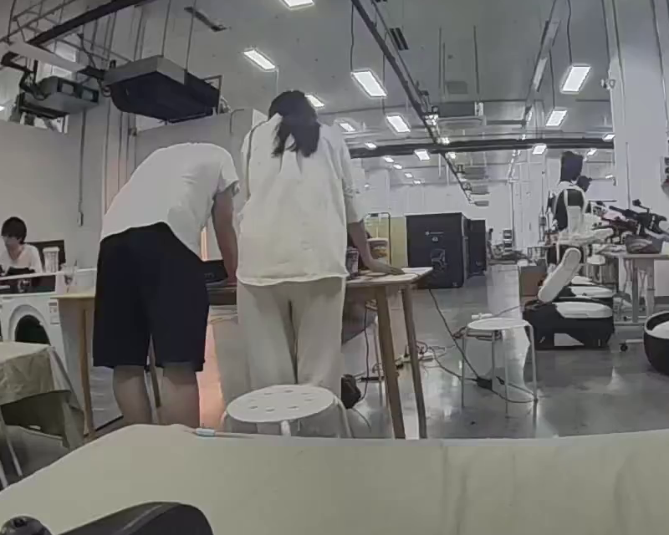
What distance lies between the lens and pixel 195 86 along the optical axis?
6.654 m

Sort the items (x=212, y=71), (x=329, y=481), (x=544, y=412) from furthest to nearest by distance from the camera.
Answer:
(x=212, y=71), (x=544, y=412), (x=329, y=481)

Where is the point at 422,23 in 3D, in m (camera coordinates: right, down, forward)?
(1.233, -4.024, 7.145)

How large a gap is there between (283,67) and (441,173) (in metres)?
3.350

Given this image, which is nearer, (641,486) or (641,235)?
(641,486)

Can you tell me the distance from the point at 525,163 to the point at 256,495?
7.611 m

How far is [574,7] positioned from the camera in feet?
18.291

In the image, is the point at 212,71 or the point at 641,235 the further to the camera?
the point at 212,71

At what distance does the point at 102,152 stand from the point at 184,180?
6316mm

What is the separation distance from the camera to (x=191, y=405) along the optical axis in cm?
158.9

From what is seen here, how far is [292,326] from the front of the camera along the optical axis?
1610 millimetres

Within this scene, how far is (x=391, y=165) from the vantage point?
8271mm

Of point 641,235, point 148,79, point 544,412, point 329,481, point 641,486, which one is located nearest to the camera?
point 641,486

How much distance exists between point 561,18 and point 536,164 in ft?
8.002

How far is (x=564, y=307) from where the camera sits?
3.253 m

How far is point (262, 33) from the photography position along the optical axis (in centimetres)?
732.2

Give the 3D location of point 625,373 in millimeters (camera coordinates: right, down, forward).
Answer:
(1753, 662, 2484)

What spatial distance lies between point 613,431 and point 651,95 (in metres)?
4.836

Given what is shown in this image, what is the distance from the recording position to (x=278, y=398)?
4.459 ft

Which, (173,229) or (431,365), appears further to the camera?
(431,365)

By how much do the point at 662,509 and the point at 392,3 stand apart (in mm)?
7657

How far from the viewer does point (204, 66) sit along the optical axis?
7.395m

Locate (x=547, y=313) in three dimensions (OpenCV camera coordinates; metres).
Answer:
(1.554, 0.338, 3.247)
